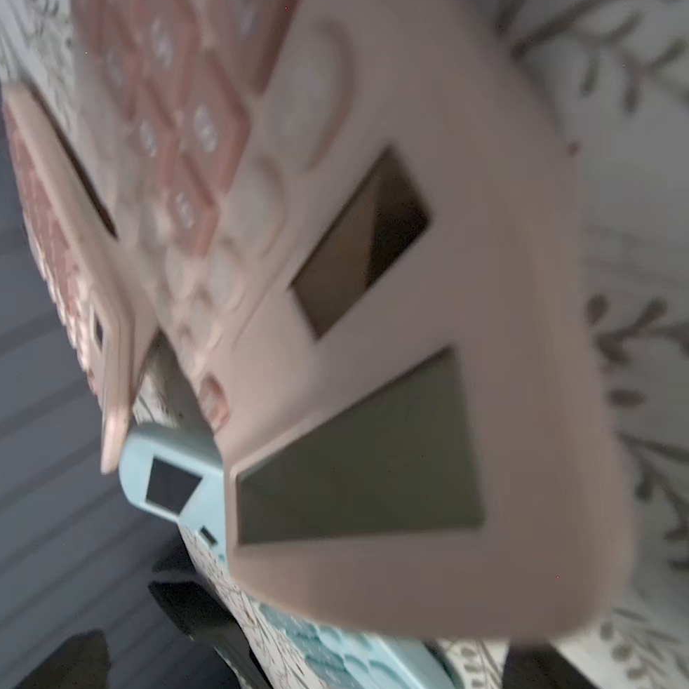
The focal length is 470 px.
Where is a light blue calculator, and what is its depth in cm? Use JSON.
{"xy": [384, 669], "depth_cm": 16.0}
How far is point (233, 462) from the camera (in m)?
0.129
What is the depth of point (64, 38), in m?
0.158
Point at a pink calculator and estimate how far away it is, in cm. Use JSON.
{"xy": [108, 318], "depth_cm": 17.9}
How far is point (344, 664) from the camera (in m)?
0.189
